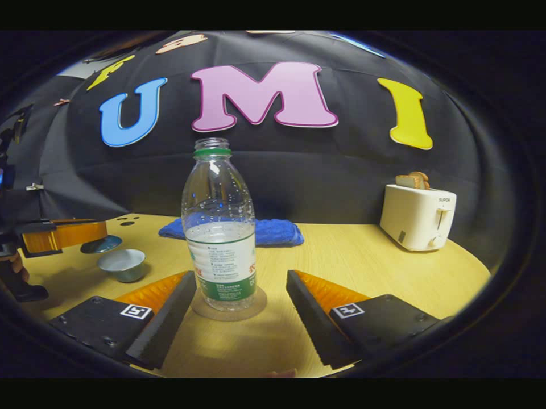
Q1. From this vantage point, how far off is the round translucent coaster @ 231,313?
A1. Roughly 18.7 centimeters from the viewpoint.

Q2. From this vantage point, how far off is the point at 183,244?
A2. Roughly 41.0 centimeters from the viewpoint.

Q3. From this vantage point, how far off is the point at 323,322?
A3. Roughly 7.3 centimeters from the viewpoint.

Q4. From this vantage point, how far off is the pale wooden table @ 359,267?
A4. Roughly 33.1 centimeters from the viewpoint.

